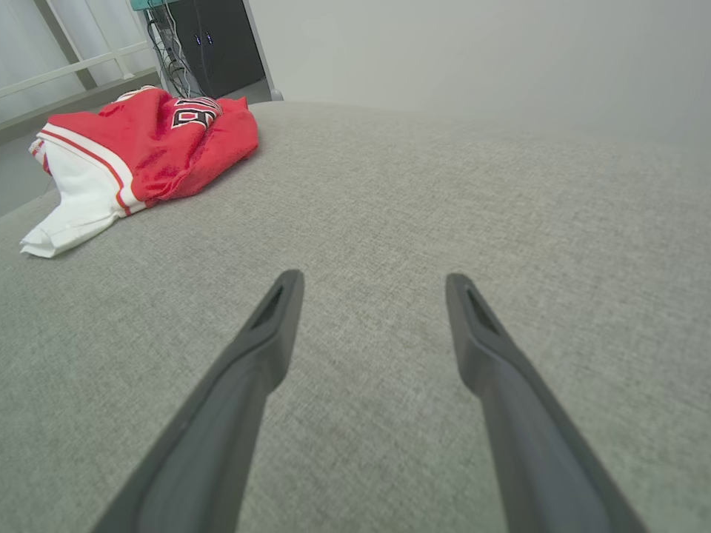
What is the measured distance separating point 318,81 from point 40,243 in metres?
0.735

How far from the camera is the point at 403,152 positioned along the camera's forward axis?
279 millimetres

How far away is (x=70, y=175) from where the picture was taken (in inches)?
12.58

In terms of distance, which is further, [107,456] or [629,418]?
[107,456]

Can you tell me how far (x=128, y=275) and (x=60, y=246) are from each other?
75 mm

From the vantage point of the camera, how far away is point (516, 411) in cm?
6.7

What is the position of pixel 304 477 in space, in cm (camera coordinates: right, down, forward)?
(-1.6, 6.5, 11.2)

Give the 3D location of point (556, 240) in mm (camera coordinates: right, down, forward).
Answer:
(96, -13, 167)

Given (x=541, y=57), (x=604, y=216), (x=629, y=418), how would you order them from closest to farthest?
(x=629, y=418) < (x=604, y=216) < (x=541, y=57)

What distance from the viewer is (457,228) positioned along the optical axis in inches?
7.38

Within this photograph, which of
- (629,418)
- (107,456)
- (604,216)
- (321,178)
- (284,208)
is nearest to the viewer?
(629,418)

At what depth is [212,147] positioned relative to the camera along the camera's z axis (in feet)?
0.949

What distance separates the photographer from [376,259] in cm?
17.9

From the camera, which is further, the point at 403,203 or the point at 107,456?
the point at 403,203

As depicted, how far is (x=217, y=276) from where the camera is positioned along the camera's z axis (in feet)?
0.641

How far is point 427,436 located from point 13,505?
15.2 cm

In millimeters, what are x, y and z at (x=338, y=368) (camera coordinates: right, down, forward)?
(-7, 38, 138)

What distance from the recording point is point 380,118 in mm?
371

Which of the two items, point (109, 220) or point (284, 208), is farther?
point (109, 220)

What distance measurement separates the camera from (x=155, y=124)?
30.7 cm

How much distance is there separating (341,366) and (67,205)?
0.290 metres

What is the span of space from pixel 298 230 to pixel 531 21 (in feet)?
1.655

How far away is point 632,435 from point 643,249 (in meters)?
0.092
